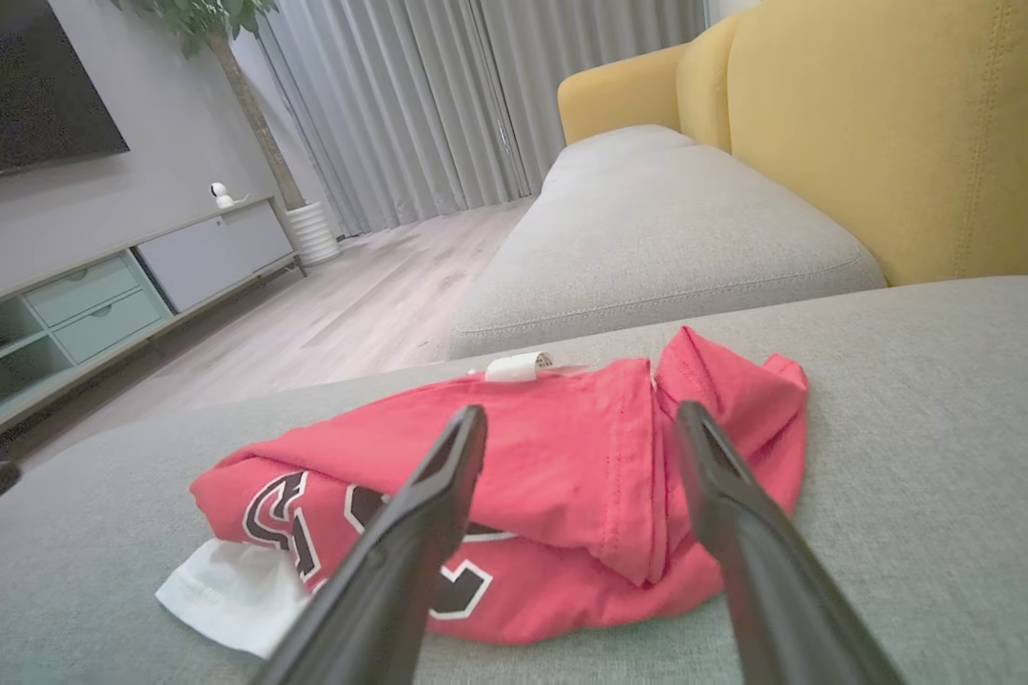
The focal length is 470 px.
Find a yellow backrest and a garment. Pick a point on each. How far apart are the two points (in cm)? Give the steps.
Yellow backrest: pixel (964, 122), depth ≈ 41.6 cm
Garment: pixel (579, 557), depth ≈ 18.0 cm
Difference across the image ≈ 47.1 cm
Depth difference = 41.6 − 18.0 = 23.6 cm
Straight-line distance = √(difference across the image² + depth difference²) = √(47.1² + 23.6²) = 52.7 cm
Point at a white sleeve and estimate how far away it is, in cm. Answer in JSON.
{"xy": [232, 591], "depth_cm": 22.1}
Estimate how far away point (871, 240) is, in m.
0.582
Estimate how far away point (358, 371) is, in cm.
140.3
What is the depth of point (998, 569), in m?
0.162
